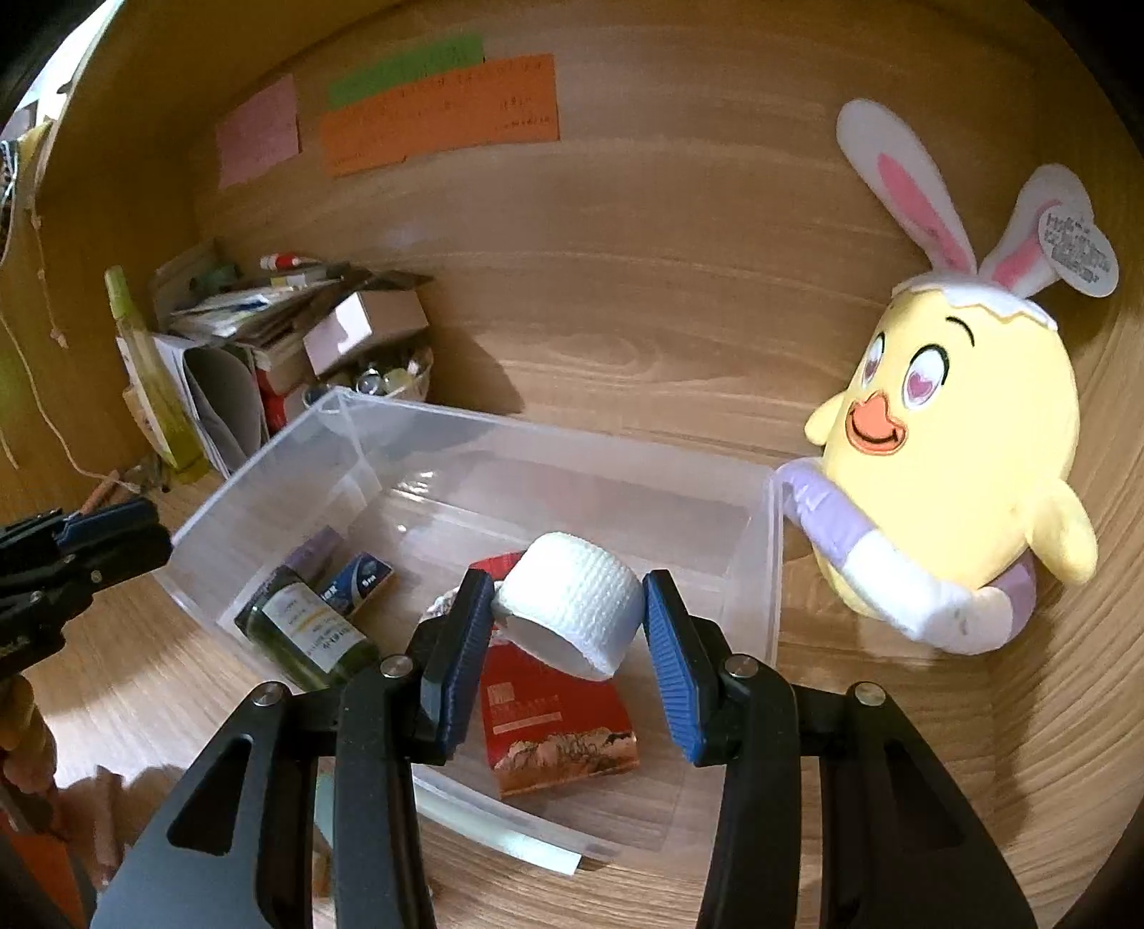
(1) Swinging the camera right or left: which one points it more away from the dark green bottle near x=308, y=637?
Solution: Right
(2) If the camera's near clipping plane were pushed steadily outward, which of the dark green bottle near x=308, y=637 or the white bandage roll would get clipped first?
Solution: The white bandage roll
(3) If x-coordinates increased from the right edge toward the left edge, would the dark green bottle near x=308, y=637 have a higher x-coordinate than the white bandage roll?
Solution: Yes
